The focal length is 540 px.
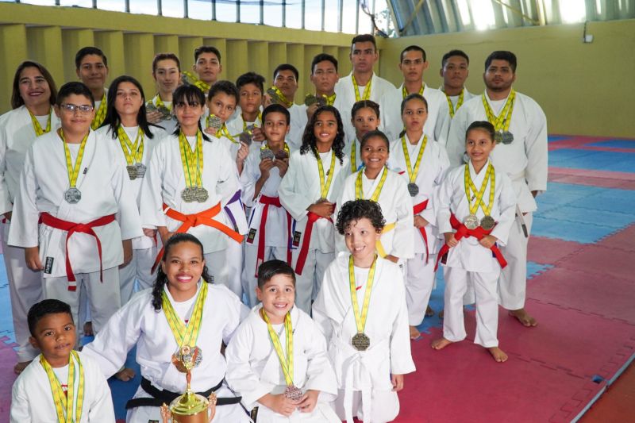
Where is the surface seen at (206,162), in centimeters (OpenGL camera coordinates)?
(-76, 34, -371)

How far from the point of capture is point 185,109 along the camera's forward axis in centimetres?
364

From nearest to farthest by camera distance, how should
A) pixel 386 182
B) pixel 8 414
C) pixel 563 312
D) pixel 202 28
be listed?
1. pixel 8 414
2. pixel 386 182
3. pixel 563 312
4. pixel 202 28

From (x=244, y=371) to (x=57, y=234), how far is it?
1456 mm

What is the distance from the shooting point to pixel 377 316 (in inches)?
126

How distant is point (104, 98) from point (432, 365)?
3209mm

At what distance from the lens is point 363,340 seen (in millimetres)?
3166

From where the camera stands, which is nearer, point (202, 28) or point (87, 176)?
point (87, 176)

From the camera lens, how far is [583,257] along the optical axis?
6.33m

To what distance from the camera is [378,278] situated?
3.25m

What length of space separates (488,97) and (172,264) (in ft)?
10.3

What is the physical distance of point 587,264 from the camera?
19.9ft

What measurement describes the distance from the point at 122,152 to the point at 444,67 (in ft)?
10.1

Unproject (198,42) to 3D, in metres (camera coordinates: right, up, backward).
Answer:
(-3.62, 5.13, -16.52)

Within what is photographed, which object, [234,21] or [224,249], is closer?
[224,249]

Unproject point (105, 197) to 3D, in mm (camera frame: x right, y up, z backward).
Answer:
(-1320, 89, -3398)

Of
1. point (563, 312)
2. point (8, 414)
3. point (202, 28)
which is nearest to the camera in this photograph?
point (8, 414)

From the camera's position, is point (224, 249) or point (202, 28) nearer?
point (224, 249)

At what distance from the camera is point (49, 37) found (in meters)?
13.2

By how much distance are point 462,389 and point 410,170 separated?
1.66 meters

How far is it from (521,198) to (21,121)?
3.78 meters

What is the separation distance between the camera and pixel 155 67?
4.68 meters

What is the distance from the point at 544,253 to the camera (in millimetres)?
6543
